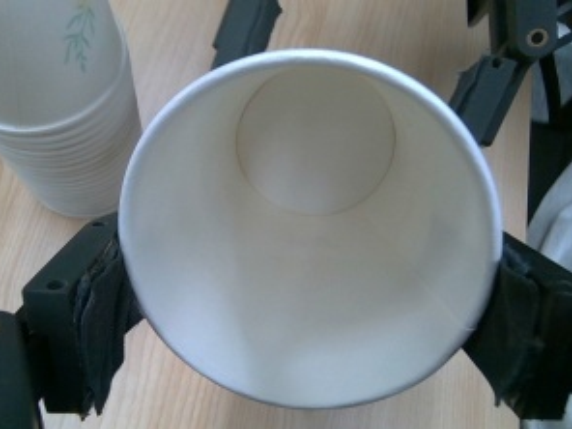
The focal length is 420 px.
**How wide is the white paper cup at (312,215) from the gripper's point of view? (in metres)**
That'd be about 0.071 m.

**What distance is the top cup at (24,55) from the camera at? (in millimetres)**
Roughly 128 mm.

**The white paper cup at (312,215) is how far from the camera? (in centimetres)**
I'd say 15.4 cm.

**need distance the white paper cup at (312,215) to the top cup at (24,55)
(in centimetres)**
Approximately 10.8 cm.

